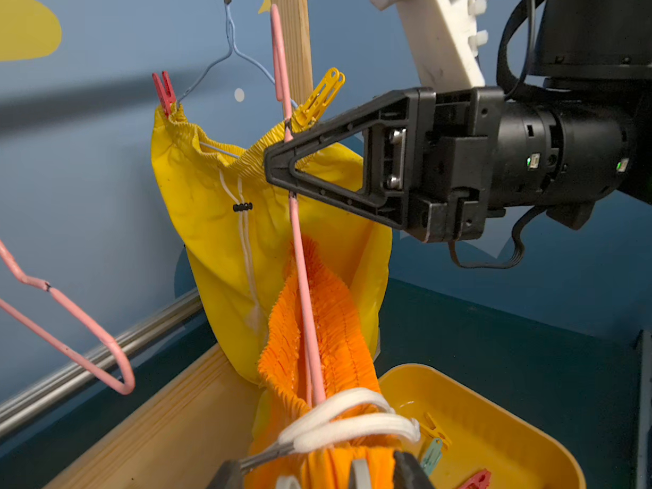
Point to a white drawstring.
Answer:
(343,424)

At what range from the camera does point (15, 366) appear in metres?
0.502

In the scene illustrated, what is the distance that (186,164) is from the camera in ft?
1.616

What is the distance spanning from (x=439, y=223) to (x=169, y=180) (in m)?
0.431

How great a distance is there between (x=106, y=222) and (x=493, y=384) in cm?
66.1

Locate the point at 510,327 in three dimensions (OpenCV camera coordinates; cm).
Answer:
(34.2, 14.7, 66.9)

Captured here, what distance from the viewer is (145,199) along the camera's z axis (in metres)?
0.607

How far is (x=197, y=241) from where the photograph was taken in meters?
0.495

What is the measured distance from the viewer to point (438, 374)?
507 millimetres

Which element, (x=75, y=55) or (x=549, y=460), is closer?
(x=549, y=460)

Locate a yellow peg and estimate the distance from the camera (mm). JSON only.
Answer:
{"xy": [323, 90], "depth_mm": 336}

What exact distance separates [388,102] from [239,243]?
0.324 meters

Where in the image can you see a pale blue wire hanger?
[230, 40]

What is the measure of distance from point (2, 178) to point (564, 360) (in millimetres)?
861

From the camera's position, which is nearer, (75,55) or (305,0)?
(305,0)

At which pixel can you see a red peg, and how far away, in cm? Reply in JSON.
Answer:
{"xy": [163, 90], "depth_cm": 45.8}

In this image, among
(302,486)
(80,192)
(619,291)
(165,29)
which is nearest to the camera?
(302,486)

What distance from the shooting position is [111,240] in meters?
0.576

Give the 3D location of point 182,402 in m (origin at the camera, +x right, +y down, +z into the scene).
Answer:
(-0.222, 0.229, 0.536)

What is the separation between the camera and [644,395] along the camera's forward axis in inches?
20.27

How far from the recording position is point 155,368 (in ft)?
2.001
